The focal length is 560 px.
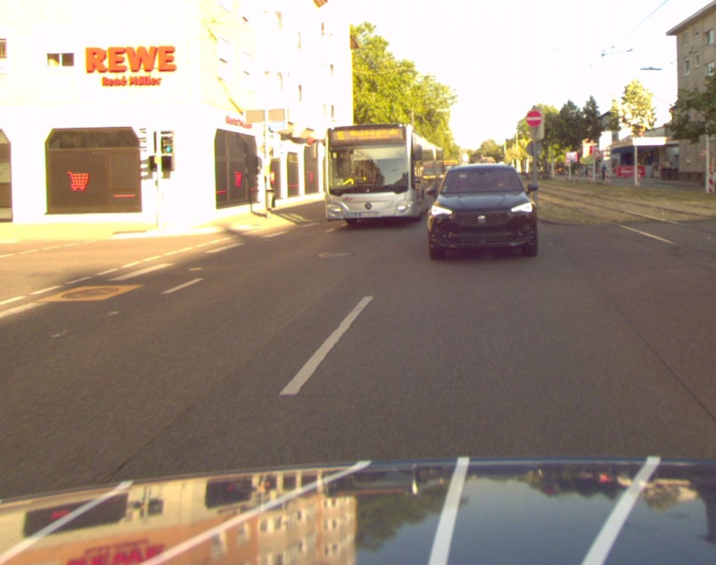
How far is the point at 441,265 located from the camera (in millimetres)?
9552

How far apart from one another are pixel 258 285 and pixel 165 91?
43.6 ft

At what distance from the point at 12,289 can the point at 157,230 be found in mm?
8057

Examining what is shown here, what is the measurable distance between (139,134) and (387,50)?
46424 millimetres

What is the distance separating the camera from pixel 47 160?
2093 centimetres

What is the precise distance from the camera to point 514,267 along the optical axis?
29.8ft

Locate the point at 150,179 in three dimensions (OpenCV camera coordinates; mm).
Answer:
(-6760, -3641, 20414)

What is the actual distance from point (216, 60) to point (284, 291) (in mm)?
15235

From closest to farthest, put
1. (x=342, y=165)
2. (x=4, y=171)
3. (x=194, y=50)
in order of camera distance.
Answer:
(x=342, y=165)
(x=194, y=50)
(x=4, y=171)

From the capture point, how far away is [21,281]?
10786 millimetres

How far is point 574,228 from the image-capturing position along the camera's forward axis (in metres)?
13.5

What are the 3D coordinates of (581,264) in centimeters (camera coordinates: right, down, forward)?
(371, -25, 887)

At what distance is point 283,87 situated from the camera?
26.7m

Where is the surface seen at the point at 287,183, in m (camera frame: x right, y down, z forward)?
(-3.39, -5.25, 30.01)

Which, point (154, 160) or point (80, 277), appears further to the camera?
point (154, 160)

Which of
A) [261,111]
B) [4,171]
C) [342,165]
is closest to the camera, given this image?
[342,165]

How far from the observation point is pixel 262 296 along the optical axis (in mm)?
8335

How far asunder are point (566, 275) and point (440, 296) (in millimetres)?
2162

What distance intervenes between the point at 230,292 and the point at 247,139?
16961 millimetres

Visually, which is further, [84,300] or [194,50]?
[194,50]

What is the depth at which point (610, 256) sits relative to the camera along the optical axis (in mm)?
9491

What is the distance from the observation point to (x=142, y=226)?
66.5 ft
